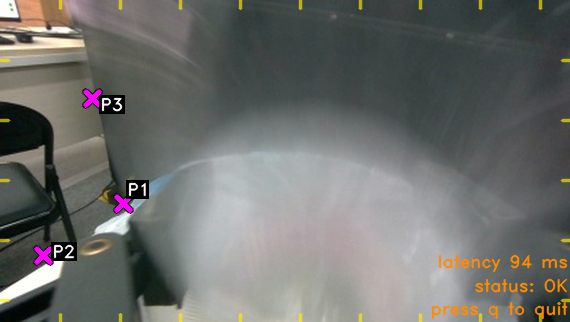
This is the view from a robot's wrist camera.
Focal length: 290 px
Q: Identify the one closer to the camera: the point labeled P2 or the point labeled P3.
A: It looks like the point labeled P2 is nearer.
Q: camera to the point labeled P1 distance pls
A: 1.59 m, roughly.
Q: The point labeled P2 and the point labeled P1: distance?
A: My estimate is 0.41 m.
